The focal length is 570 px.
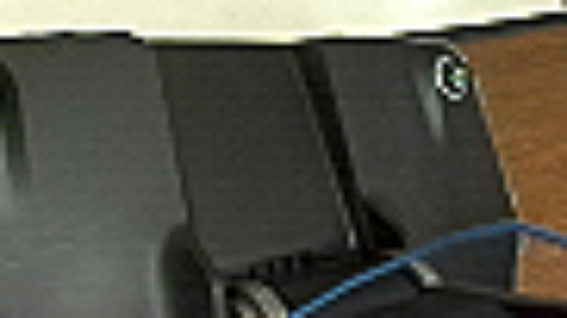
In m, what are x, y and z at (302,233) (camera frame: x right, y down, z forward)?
(0.019, 0.076, 0.577)

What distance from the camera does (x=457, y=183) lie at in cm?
66.9

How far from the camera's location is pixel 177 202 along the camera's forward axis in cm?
49.4

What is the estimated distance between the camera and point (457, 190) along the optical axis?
2.184 ft

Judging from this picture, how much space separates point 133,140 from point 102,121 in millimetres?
31

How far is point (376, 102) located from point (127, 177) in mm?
296

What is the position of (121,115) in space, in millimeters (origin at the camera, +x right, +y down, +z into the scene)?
(-143, -39, 494)

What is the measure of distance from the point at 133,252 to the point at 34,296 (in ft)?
0.267

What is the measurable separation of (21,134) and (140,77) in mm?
113

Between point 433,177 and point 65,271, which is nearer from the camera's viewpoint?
point 65,271

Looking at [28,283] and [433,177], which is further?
[433,177]

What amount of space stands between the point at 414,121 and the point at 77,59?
0.375 metres

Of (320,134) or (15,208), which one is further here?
(320,134)

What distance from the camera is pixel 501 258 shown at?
2.209ft

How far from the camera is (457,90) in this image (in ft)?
2.307

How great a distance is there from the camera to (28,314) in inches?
16.88

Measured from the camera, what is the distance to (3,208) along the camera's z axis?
43.7 centimetres

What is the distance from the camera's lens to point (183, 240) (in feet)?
1.594

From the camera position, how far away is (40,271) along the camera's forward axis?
439mm

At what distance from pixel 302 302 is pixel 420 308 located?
0.285 feet

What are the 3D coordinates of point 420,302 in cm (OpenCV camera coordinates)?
(10.4, 10.9, 43.6)
